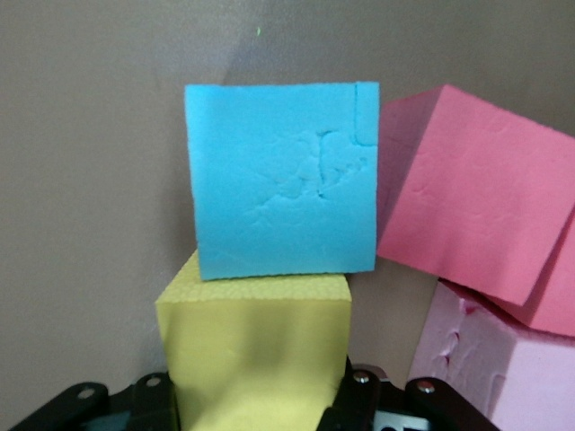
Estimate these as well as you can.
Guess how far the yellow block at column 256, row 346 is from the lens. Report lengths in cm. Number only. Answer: 10
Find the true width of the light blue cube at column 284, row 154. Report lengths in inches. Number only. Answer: 2
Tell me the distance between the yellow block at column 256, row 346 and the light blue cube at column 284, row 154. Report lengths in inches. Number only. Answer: 2
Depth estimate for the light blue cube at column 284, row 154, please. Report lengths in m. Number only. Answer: 0.09
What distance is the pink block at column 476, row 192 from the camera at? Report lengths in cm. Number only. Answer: 11
